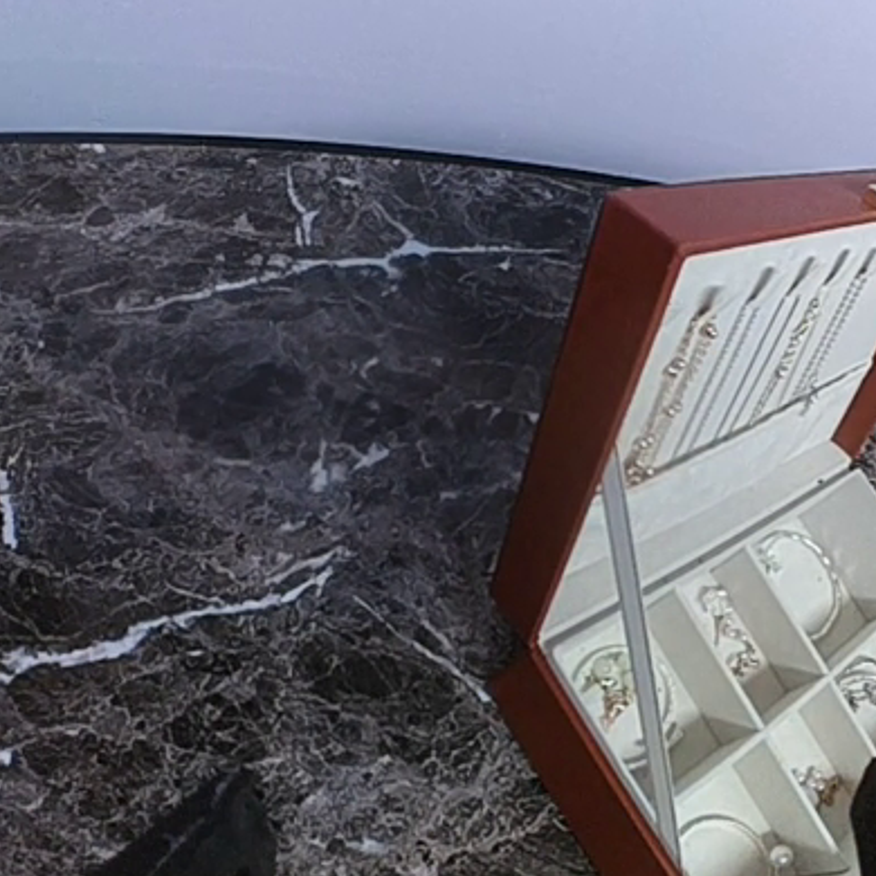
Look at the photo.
**Question:** Is the box near column 699, row 549 more or less of a hazard to an arm working on the right side of the view than to one on the left?
**Answer:** More.

**Question:** If you push the mixed jewelry near column 870, row 683 sideways from its right side, as seen from the camera, does it move away from the gripper or toward the gripper?
**Answer:** Toward the gripper.

**Question:** Were the mixed jewelry near column 870, row 683 exchanged with an item placed at the very middle of the picture, in which direction, right or left, would the mixed jewelry near column 870, row 683 be carried?
**Answer:** Left.

**Question:** Hooking the box near column 699, row 549 and towing it leftward across the picture would take it which way, toward the centre or away from the centre?
**Answer:** Toward the centre.

